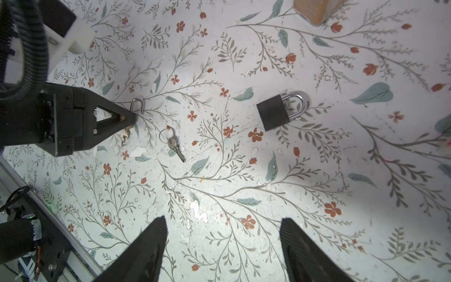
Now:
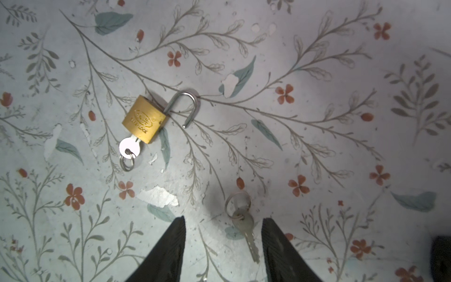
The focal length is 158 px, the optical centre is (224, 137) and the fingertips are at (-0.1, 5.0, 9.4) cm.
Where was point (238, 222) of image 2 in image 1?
[170, 144]
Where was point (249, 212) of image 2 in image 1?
[174, 138]
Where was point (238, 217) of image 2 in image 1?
[169, 142]
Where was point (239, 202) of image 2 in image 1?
[169, 136]
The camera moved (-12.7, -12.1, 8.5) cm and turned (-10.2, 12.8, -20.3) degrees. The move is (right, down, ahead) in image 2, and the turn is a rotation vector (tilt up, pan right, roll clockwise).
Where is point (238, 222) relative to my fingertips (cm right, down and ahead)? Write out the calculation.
In image 1: (170, 144)
Lens distortion: small
Corrected for the turn = (170, 144) rotated by (10.2, -12.8, 20.3) degrees = (132, 87)
Shift in y = 87 − 222 = -135 px
Pixels from centre = 87 − 137 = -50 px
Depth = (focal length × move down − pixels from centre × move ahead) / shift = (158 × (-12.1) − (-50) × 8.5) / (-135) = (-1911.8 − (-425)) / (-135) = -1486.8 / (-135) = 11.0 cm
Right of the camera ≈ 1.0 cm
Down from the camera ≈ 5.5 cm
From the fingertips = (right, down, depth) − fingertips = (1.0, 5.5, 11.0) − (-0.1, 5.0, 9.4) = (1.1, 0.5, 1.6) cm
If I closed now, would that point be between the fingertips? maybe
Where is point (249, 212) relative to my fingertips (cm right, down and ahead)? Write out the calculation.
In image 1: (174, 138)
Lens distortion: small
Corrected for the turn = (174, 138) rotated by (10.2, -12.8, 20.3) degrees = (139, 82)
Shift in y = 82 − 212 = -130 px
Pixels from centre = 82 − 137 = -55 px
Depth = (focal length × move down − pixels from centre × move ahead) / shift = (158 × (-12.1) − (-55) × 8.5) / (-130) = (-1911.8 − (-467.5)) / (-130) = -1444.3 / (-130) = 11.1 cm
Right of the camera ≈ 1.8 cm
Down from the camera ≈ 4.9 cm
From the fingertips = (right, down, depth) − fingertips = (1.8, 4.9, 11.1) − (-0.1, 5.0, 9.4) = (1.9, -0.1, 1.7) cm
If I closed now, would that point be between the fingertips? no
